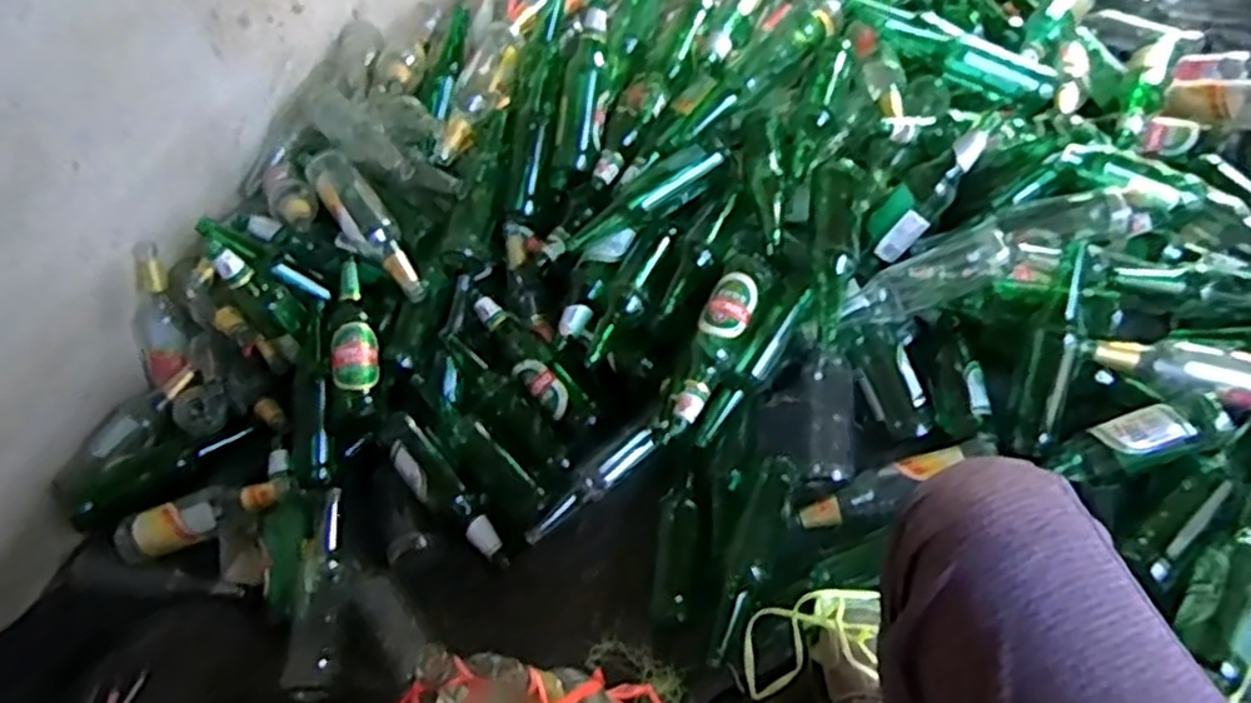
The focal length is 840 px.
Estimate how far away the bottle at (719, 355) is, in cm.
104.9
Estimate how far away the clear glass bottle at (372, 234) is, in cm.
118.6
